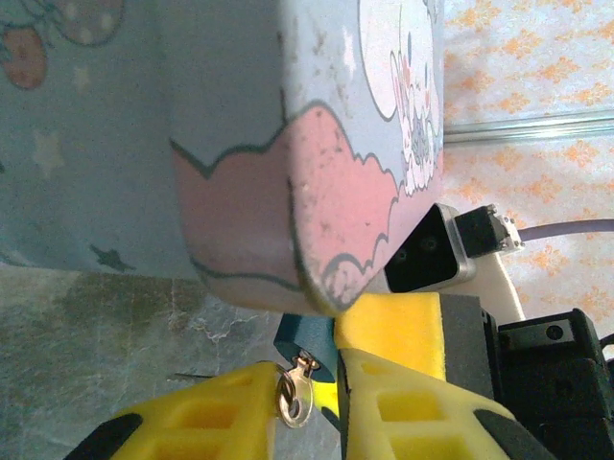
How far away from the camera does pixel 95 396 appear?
0.097m

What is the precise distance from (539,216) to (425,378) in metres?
0.754

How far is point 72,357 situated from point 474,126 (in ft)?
2.770

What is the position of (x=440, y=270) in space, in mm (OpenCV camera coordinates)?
(68, 19, 184)

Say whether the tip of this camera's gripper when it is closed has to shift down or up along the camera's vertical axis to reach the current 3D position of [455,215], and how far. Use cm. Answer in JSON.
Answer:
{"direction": "up", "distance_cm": 4.3}

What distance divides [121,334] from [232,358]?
5.8 centimetres

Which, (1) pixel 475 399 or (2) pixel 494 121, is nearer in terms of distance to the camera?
(1) pixel 475 399

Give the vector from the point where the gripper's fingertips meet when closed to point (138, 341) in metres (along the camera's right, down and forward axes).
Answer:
(-0.049, -0.002, 0.016)

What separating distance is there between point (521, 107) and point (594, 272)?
1.076 feet

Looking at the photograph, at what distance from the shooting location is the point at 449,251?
0.596 ft

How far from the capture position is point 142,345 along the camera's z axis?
0.111 metres

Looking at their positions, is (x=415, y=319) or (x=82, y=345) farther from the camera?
(x=415, y=319)

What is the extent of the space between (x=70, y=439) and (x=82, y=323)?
28 mm

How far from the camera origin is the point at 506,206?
0.731m

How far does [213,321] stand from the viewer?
0.141 m

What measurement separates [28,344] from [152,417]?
39 mm

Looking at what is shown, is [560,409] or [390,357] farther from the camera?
[560,409]

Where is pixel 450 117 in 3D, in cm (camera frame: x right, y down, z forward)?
(30.8, -23.7, 78.1)

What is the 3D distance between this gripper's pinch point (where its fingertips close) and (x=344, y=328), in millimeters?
18

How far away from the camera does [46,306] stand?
3.36 inches

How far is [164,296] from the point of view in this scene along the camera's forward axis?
4.66 inches

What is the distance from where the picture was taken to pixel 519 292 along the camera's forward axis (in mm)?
668

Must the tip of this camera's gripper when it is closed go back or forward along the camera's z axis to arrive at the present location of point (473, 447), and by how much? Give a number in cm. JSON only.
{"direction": "back", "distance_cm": 3.9}

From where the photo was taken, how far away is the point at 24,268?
0.081 meters

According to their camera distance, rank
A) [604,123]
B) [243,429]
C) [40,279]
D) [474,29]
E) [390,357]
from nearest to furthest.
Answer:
[243,429] < [40,279] < [390,357] < [474,29] < [604,123]

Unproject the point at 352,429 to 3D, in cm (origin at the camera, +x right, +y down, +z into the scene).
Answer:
(0.8, 3.3, 6.2)

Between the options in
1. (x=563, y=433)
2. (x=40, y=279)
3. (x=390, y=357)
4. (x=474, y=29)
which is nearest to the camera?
(x=40, y=279)
